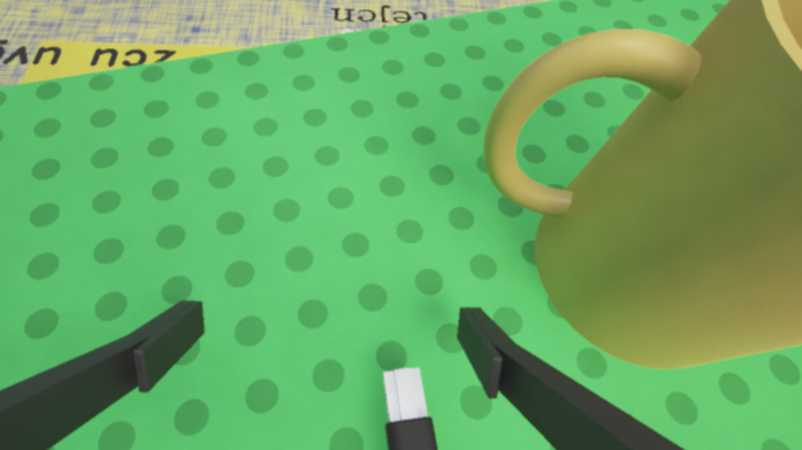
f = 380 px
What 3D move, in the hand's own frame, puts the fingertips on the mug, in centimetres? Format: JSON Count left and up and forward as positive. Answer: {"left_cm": -8.3, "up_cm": 4.6, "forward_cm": -3.1}
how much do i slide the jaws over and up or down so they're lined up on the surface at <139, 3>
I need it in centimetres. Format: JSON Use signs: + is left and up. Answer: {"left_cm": 10.9, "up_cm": 13.2}
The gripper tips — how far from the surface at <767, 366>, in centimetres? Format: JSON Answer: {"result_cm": 16.0}
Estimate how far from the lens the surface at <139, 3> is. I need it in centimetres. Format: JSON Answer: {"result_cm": 20.4}
